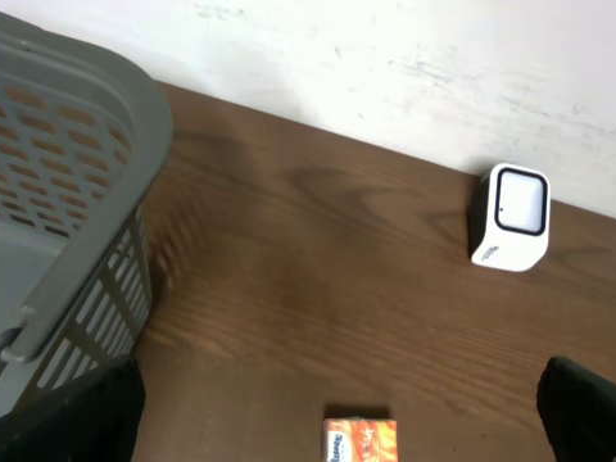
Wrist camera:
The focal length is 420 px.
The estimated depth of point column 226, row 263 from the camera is 19.8 inches.
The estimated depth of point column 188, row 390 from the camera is 16.9 inches.
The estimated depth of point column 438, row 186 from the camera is 24.0 inches.
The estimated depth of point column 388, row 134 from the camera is 24.0 inches.
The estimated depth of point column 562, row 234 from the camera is 23.7 inches.
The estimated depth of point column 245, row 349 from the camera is 18.0 inches.
